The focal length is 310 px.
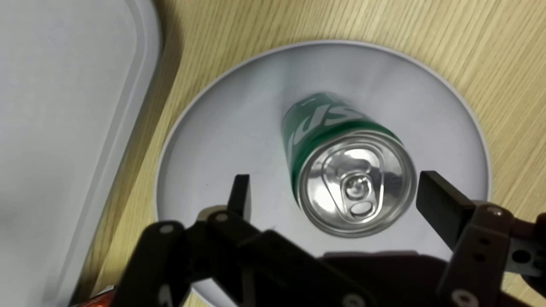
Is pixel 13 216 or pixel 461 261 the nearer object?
pixel 461 261

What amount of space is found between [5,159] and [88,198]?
0.223ft

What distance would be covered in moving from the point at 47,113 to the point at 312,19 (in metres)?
0.206

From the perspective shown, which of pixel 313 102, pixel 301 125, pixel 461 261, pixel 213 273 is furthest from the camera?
pixel 313 102

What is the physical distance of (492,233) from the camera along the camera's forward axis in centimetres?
9.4

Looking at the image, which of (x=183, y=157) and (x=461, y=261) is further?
(x=183, y=157)

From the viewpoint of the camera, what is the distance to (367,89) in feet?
0.747

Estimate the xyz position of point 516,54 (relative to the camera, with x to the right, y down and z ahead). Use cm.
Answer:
(17.3, -6.9, 22.3)

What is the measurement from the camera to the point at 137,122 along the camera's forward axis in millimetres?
223

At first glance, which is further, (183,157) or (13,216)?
(13,216)

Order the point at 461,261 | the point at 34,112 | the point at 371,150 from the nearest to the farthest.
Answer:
the point at 461,261 < the point at 371,150 < the point at 34,112

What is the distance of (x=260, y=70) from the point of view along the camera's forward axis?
21.6cm

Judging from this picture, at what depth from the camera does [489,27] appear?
21.7 cm

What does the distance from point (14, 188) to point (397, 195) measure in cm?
28.9

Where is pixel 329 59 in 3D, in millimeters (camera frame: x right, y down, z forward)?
(37, -63, 218)

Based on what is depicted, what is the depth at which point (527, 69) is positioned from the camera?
8.93 inches

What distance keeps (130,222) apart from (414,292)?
24.9 centimetres

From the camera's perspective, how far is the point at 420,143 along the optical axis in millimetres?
242

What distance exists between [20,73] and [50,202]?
104 mm

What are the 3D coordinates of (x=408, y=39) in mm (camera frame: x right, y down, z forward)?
(93, -78, 219)

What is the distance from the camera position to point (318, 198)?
14.3 centimetres

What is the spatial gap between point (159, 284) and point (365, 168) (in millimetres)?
94

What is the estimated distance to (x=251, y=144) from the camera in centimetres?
24.1
